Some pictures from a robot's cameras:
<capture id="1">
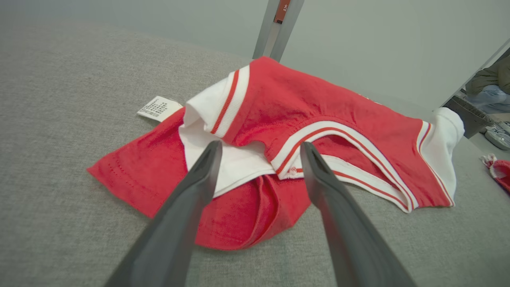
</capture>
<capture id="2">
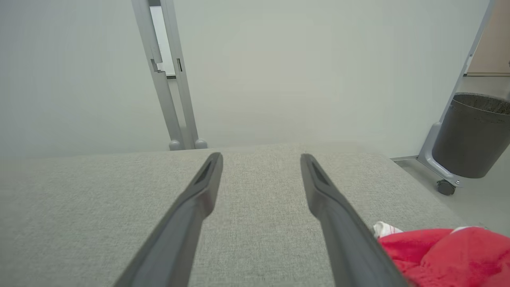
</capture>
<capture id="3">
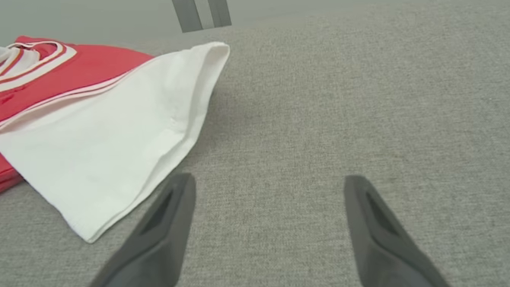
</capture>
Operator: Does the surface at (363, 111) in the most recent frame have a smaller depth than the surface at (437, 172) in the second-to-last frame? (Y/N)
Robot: Y
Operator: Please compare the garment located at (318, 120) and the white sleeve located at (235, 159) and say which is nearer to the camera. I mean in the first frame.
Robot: The white sleeve
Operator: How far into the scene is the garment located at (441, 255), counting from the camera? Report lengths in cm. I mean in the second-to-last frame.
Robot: ~15.1 cm
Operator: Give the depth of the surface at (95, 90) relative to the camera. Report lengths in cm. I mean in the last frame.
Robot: ~26.3 cm
